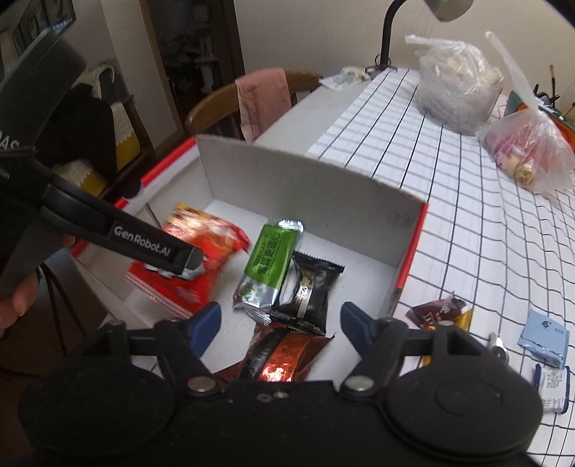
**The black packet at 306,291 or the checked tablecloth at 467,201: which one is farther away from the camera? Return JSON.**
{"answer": "checked tablecloth"}

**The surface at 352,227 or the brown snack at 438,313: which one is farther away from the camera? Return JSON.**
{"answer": "surface at 352,227"}

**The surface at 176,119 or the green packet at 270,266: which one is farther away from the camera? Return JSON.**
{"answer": "surface at 176,119"}

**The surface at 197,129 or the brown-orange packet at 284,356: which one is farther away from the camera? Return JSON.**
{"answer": "surface at 197,129"}

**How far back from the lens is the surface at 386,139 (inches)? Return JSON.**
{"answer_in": 17.9}

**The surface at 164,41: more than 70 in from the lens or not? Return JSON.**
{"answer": true}

